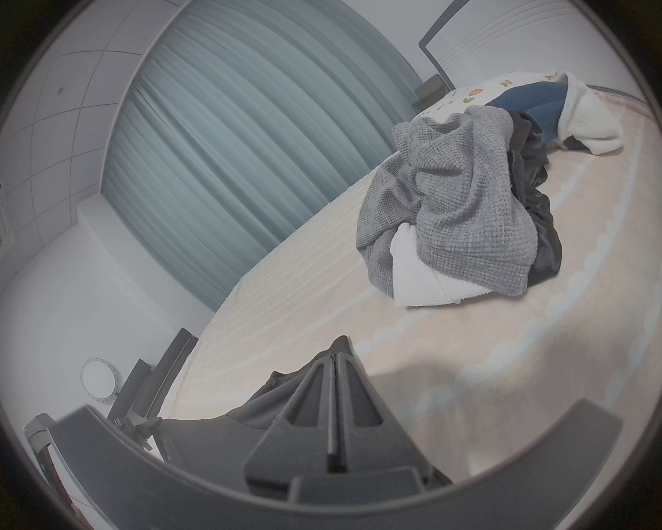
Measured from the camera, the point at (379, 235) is 23.0 cm away.
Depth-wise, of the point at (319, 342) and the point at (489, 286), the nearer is the point at (489, 286).
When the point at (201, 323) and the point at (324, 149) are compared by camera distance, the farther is the point at (201, 323).
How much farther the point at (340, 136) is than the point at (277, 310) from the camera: 68.3 cm.
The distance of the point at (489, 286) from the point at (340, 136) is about 135.8 cm.
